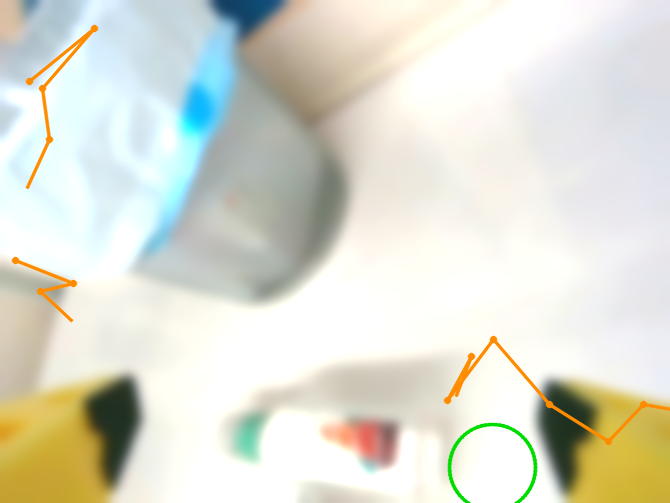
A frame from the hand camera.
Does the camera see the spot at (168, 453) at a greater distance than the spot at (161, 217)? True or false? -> True
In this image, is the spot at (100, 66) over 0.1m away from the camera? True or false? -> True
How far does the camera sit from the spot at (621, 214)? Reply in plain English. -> It's roughly 0.288m from the lens.
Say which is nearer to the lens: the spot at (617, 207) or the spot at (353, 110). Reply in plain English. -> It looks like the spot at (617, 207) is nearer.
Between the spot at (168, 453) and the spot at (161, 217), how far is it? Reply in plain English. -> Roughly 0.316m in a straight line.
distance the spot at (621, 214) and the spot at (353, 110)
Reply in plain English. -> That's roughly 0.317m.
